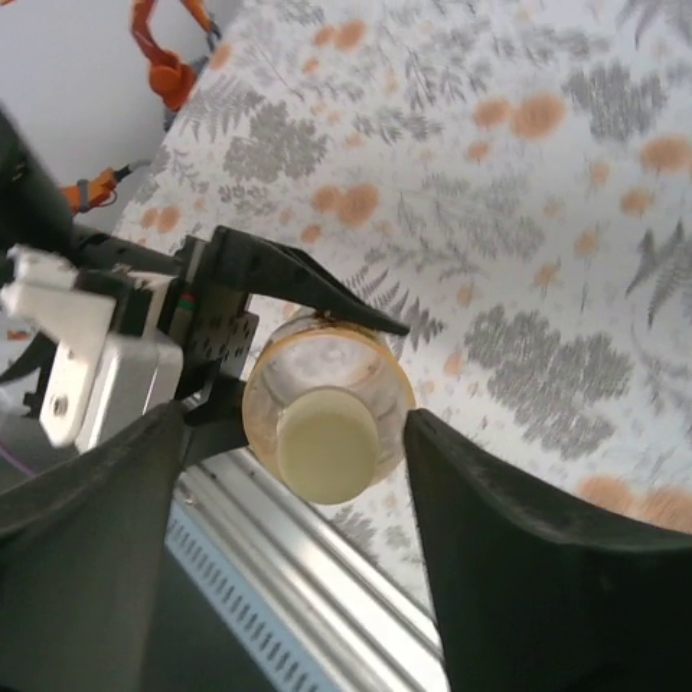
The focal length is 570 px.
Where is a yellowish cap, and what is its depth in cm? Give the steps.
Pixel: (327, 449)
Edges: (328, 387), (328, 503)
Span in pixels = 503 − 387 = 116 px
Real span ≈ 3.3 cm
Distance = focal length × real span ÷ span in pixels = 570 × 3.3 ÷ 116 = 16.2 cm
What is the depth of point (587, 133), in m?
0.440
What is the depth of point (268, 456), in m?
0.197
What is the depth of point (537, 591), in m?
0.068
